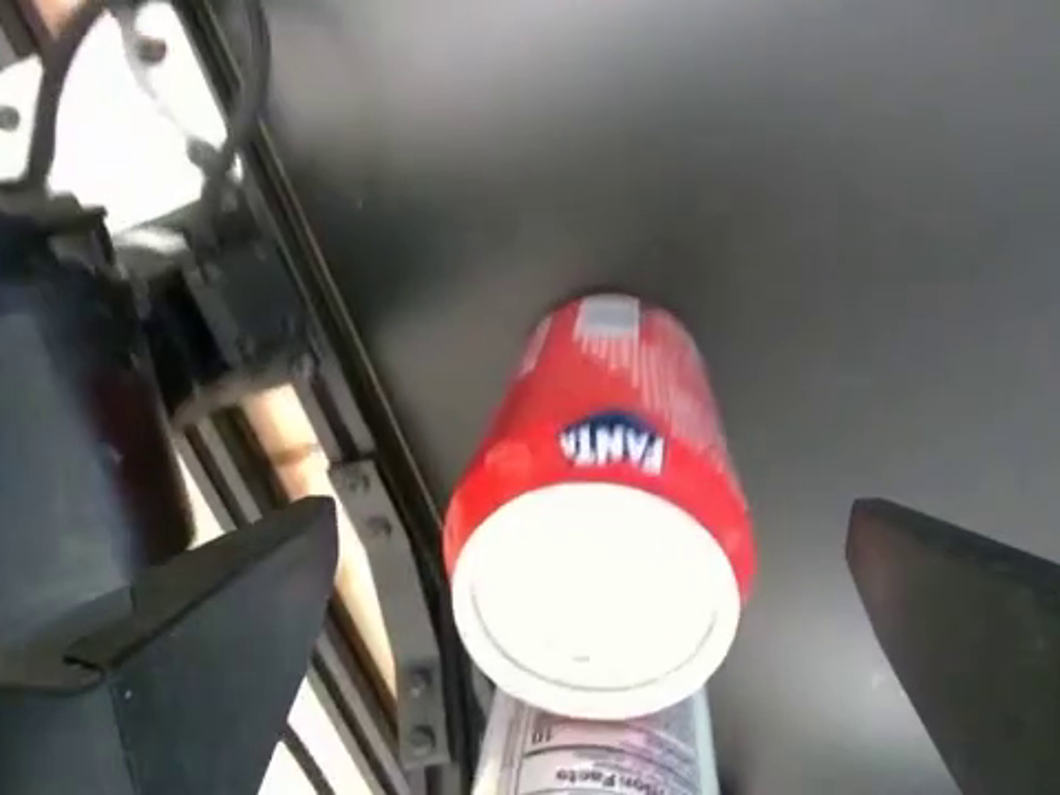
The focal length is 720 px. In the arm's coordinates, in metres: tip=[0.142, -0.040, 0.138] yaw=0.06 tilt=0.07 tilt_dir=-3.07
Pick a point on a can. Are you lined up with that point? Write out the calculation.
Can: pixel (599, 528)
Where the gripper would land: (590, 447)
Offset right in the picture ≈ 0.002 m
Offset up in the picture ≈ -0.012 m
Picture right, in the arm's axes = (cos(yaw), sin(yaw)) = (cos(0.06), sin(0.06)) = (0.998, 0.060)
Picture up, in the arm's axes = (-sin(yaw), cos(yaw)) = (-0.060, 0.998)
Move = offset right × picture right + offset up × picture up = 0.002 × (0.998, 0.060) + (-0.012) × (-0.060, 0.998) = (0.003, -0.012) m
Goal = tip + move = (0.142, -0.040) + (0.003, -0.012) = (0.145, -0.052) m
Distance to move = √(0.003² + (-0.012)²) = 0.012 m
Lined up (within 0.02 m)? 0.012 < 0.02, so yes
